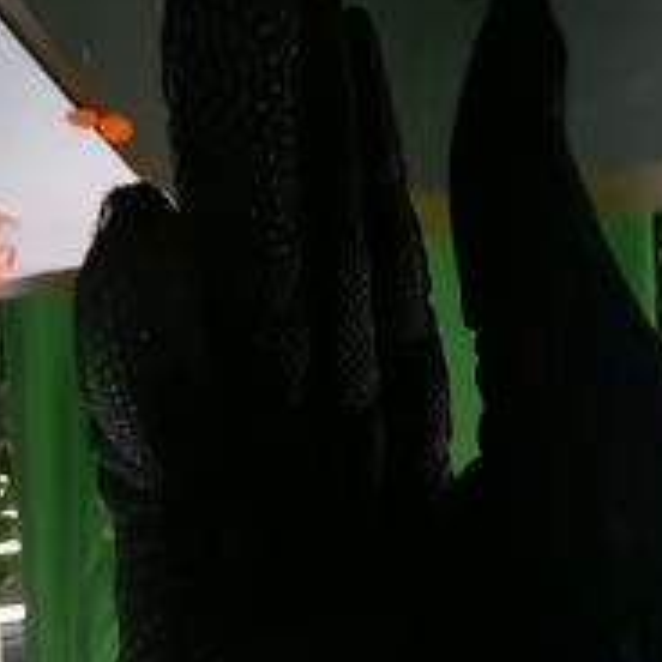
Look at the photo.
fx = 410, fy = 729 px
The spot at pixel 145,109 sits 0.175 m from the camera.
Looking at the spot at pixel 88,476 and the spot at pixel 70,12, what sits nearer the lens is the spot at pixel 70,12.
Straight-line distance, the spot at pixel 145,109 to the spot at pixel 55,134: 0.046 m.
In this image, the depth of the spot at pixel 34,37 is roughly 0.132 m.
Of the spot at pixel 48,660 and the spot at pixel 440,149, the one with the larger depth is the spot at pixel 48,660.
The distance between the camera and the spot at pixel 55,134 comes out to 0.181 m.
